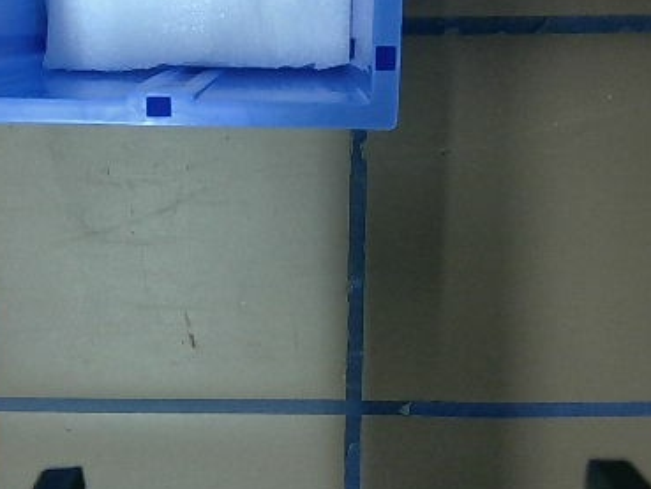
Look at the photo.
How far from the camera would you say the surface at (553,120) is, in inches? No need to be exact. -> Estimated at 19 inches.
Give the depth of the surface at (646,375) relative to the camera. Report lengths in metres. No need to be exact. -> Somewhere near 0.53 metres.
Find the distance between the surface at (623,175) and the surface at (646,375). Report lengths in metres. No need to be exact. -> Roughly 0.13 metres in a straight line.
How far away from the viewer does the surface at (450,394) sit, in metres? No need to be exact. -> That's 0.53 metres.
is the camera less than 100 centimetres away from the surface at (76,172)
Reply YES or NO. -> YES
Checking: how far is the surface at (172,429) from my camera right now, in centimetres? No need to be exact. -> It's 53 centimetres away.
